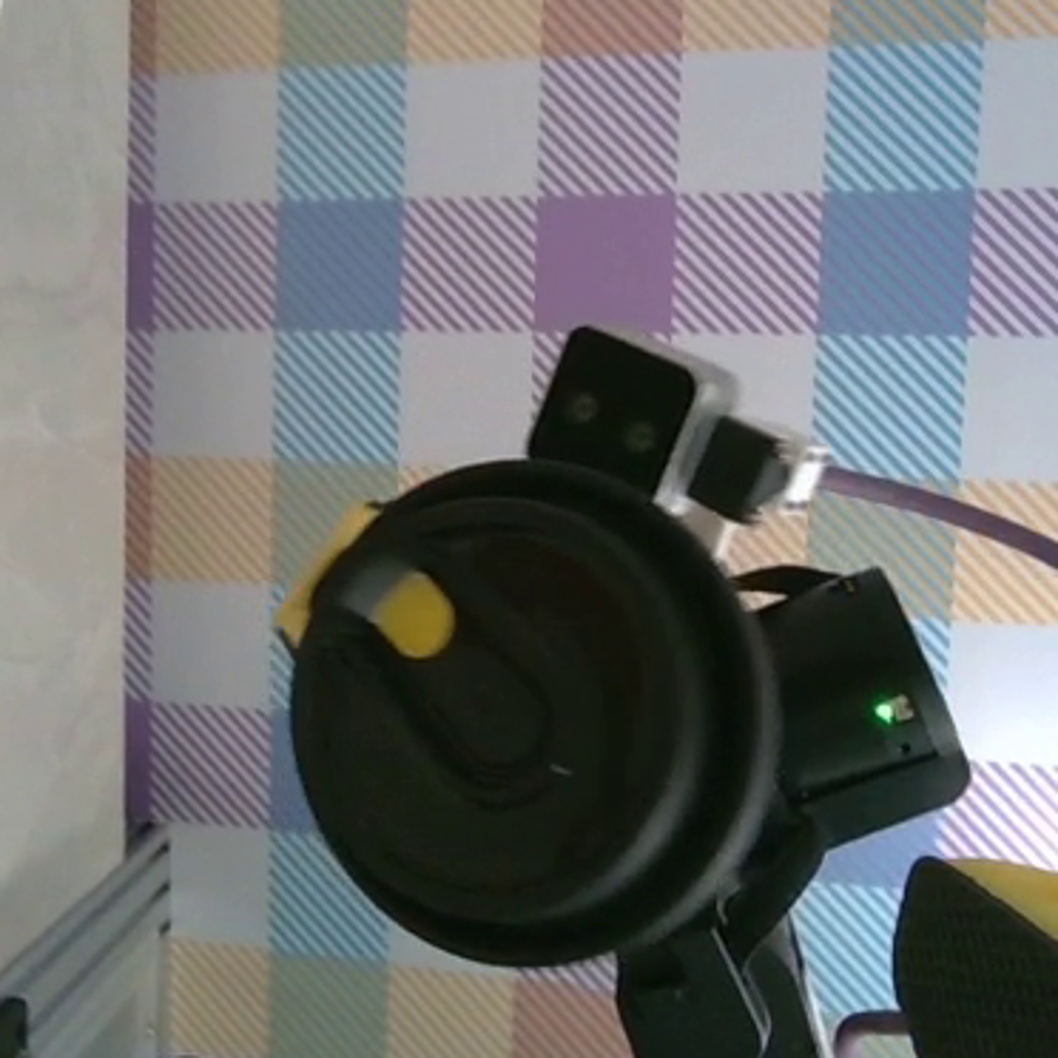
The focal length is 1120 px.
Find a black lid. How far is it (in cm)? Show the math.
Position in the image: (541, 789)
Endpoints: (452, 476), (609, 949)
Size in the image = sqrt((609 - 452)^2 + (949 - 476)^2) = 498 px
Physical size: about 8.7 cm
Depth = focal length * physical size / size in the image = 1120 * 8.7 / 498 = 19.6 cm
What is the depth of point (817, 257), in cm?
69.4
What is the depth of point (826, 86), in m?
0.687
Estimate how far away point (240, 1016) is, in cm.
80.9
